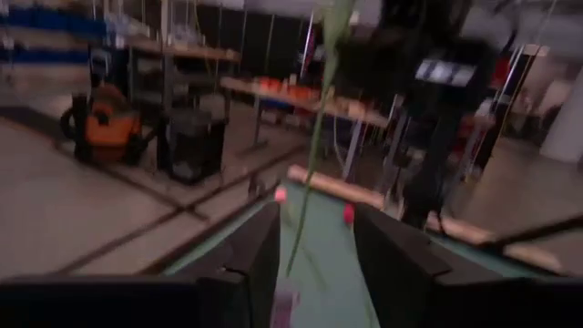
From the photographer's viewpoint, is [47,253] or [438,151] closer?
[438,151]

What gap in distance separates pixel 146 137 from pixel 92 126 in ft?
1.401

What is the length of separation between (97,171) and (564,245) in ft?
12.965

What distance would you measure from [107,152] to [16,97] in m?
2.212

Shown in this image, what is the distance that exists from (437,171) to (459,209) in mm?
2662

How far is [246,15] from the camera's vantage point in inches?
184.48

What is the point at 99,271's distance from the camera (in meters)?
1.508

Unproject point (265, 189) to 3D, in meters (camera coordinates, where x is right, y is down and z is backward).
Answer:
(-0.073, 0.061, -0.778)

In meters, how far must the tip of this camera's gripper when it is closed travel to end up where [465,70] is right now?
0.211

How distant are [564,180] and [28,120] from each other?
709.7 centimetres

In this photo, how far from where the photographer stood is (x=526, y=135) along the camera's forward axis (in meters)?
4.691

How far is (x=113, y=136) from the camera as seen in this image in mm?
2495

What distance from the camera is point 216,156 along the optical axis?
8.981 feet

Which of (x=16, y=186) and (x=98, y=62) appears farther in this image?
(x=98, y=62)

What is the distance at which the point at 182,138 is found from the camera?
7.907 ft

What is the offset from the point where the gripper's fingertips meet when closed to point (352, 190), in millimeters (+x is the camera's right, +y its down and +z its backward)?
(172, 55, -795)

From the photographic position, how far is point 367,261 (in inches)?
3.60

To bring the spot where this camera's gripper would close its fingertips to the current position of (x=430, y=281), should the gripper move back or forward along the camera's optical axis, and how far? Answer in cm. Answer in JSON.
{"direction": "back", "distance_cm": 5.1}

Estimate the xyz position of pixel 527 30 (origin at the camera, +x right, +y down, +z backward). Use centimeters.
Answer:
(335.4, -194.7, -417.3)

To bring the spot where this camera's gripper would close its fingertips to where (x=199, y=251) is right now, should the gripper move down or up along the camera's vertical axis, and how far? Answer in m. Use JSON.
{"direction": "down", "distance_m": 0.139}

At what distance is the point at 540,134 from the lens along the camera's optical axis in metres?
4.594

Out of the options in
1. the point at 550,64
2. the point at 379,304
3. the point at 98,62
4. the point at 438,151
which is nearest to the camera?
the point at 379,304

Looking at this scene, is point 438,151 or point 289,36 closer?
point 438,151

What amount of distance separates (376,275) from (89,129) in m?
2.918

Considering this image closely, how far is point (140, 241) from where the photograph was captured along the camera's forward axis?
69.29 inches

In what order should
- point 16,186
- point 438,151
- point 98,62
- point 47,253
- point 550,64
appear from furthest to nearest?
point 550,64 → point 98,62 → point 16,186 → point 47,253 → point 438,151

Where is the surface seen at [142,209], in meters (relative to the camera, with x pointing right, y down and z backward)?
(-1.063, 0.299, -2.069)
